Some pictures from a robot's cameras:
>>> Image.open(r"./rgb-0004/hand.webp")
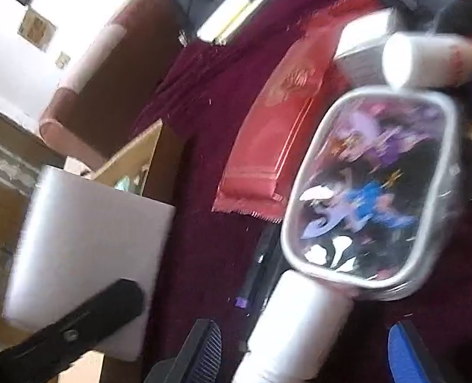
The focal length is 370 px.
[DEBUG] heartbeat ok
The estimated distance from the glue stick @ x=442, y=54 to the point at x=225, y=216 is 0.184 metres.
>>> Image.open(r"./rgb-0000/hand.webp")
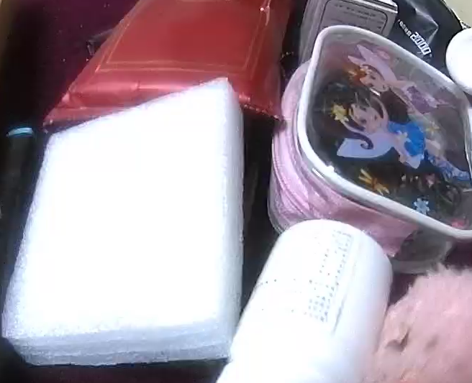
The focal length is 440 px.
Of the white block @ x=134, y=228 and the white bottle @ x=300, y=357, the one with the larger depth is the white block.
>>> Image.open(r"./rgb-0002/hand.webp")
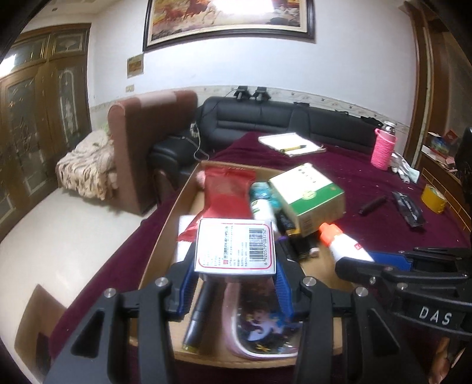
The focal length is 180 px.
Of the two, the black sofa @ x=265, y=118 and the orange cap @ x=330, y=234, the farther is the black sofa.
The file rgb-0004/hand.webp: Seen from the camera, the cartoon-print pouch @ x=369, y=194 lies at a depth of 0.148 metres.
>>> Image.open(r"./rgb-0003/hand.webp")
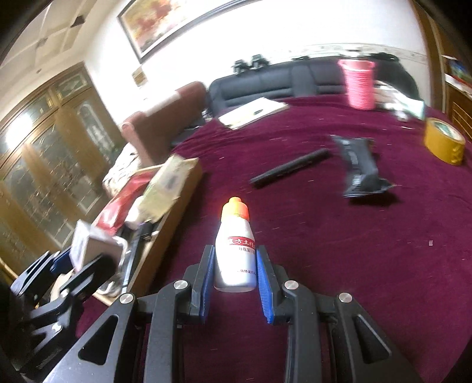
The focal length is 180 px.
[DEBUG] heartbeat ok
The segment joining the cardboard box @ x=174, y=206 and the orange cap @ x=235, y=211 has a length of 0.167 metres.
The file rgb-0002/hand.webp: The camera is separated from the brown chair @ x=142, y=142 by 1.137 metres.
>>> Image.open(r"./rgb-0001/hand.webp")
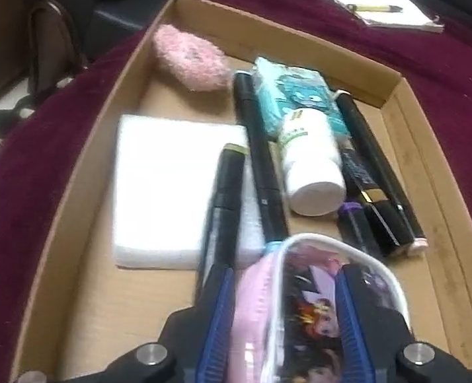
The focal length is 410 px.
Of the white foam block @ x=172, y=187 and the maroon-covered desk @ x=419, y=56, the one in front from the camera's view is the white foam block.
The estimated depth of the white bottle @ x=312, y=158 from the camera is 0.210 metres.
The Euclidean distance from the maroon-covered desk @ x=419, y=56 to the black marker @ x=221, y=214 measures 0.416 metres.
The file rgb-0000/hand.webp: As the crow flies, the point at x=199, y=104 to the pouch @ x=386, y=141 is 0.060 metres.
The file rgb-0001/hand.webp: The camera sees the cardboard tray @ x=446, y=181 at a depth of 0.239 metres.
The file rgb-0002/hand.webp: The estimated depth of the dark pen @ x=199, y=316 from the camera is 0.123 metres.
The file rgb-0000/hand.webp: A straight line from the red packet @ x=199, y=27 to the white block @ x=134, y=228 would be 0.096 metres long.
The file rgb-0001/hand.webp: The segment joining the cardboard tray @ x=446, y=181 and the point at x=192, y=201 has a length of 0.165 metres.
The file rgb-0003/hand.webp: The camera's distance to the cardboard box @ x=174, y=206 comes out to 0.271 metres.
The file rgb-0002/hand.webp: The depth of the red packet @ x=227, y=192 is 0.221 metres.
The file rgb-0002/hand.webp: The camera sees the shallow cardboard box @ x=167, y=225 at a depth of 0.199 metres.
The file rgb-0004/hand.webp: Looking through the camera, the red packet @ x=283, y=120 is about 0.214 metres away.
